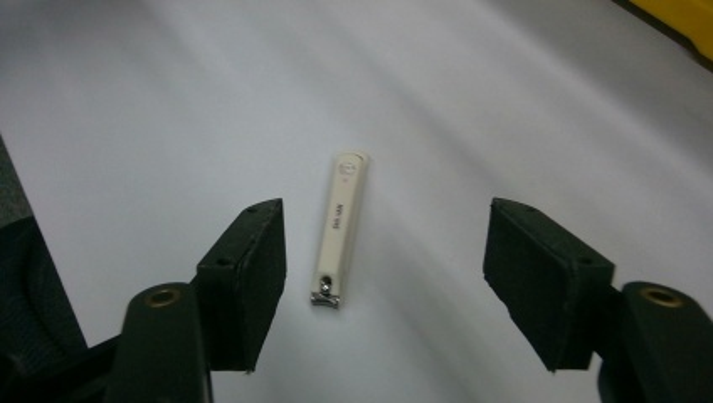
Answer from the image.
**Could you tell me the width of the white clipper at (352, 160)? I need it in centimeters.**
1.3 cm

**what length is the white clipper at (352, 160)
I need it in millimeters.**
70 mm

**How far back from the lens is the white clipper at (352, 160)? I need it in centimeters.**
17.0 cm

